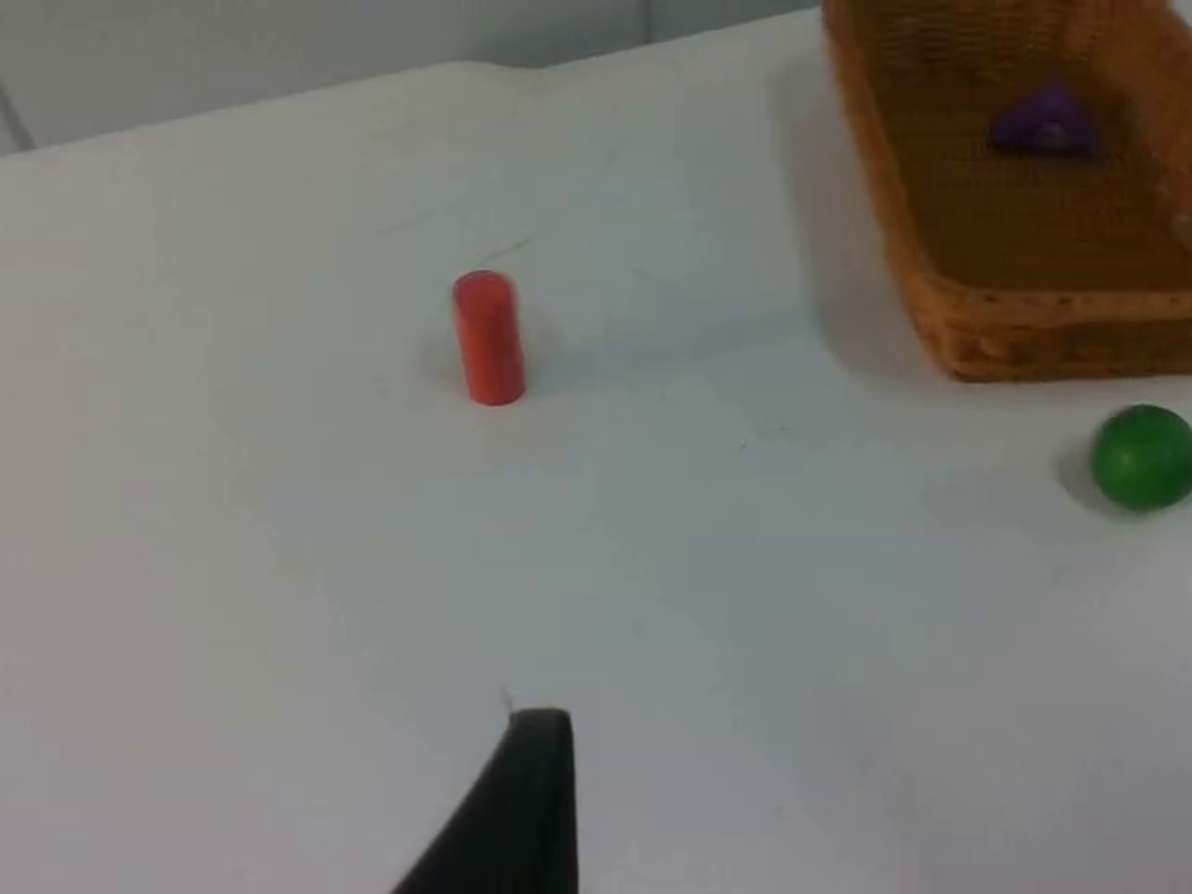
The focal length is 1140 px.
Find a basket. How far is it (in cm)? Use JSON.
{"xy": [1045, 338], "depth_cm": 51.1}
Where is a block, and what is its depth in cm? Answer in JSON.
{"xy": [1045, 123], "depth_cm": 64.7}
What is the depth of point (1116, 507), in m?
0.502
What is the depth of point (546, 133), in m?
0.697
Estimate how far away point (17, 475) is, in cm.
52.1
